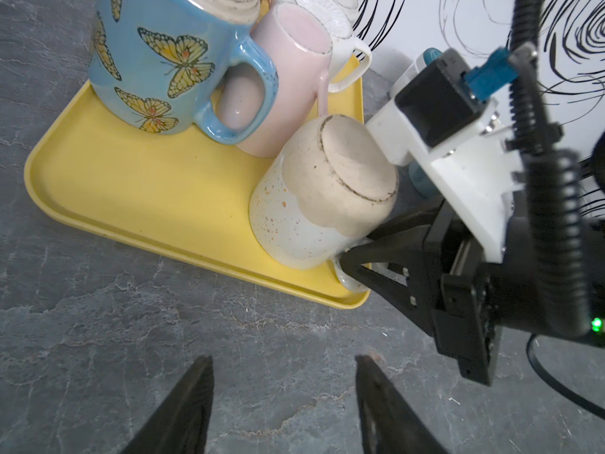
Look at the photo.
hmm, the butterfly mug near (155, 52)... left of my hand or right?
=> left
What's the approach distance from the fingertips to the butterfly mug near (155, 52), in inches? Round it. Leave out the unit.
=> 5
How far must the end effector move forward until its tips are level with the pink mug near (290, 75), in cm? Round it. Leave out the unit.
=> 17
